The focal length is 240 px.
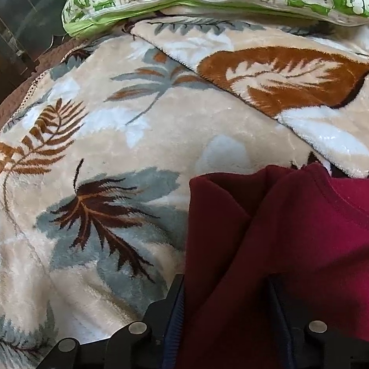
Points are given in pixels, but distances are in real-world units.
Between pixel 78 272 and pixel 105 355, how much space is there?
11.8 cm

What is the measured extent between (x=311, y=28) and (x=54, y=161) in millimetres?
342

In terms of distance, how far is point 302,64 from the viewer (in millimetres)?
189

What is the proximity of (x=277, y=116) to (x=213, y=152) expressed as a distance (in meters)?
0.056

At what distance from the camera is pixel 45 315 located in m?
0.157

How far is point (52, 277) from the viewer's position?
171 mm

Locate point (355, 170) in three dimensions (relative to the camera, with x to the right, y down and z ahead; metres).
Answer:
(0.114, -0.014, 0.134)

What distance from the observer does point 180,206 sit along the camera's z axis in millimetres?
167

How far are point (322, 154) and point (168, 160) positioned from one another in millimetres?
116

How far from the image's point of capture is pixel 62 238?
0.190 metres

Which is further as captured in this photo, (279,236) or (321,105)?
(321,105)

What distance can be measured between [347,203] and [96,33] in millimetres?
474

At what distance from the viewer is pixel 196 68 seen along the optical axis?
229 millimetres

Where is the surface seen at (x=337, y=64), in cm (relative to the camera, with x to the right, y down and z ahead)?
(13.4, -11.9, 17.2)

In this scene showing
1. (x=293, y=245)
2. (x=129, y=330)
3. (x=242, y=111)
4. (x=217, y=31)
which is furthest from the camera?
(x=217, y=31)

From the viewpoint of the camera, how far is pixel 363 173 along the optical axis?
13.1 cm

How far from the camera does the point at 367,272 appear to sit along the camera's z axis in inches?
3.50

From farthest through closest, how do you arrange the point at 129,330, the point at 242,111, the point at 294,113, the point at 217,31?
1. the point at 217,31
2. the point at 242,111
3. the point at 294,113
4. the point at 129,330

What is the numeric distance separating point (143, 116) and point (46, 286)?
0.177 meters

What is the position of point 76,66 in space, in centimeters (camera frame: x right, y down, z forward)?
(-18.9, -20.5, 35.0)

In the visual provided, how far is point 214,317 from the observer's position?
0.095 meters

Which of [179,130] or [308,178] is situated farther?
[179,130]

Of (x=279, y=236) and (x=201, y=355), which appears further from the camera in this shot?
(x=279, y=236)
